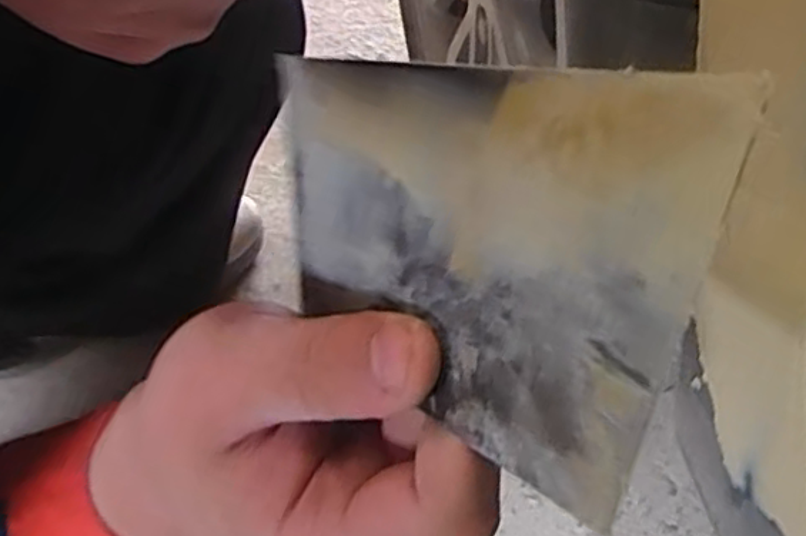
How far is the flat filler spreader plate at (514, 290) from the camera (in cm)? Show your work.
Edges: (281, 109), (763, 109)
Actual size ~ 9.5 cm
Apparent size = 763 - 281 = 482 px
Focal length ~ 800 px
Distance = focal length * actual size / apparent size = 800 * 9.5 / 482 = 15.8 cm
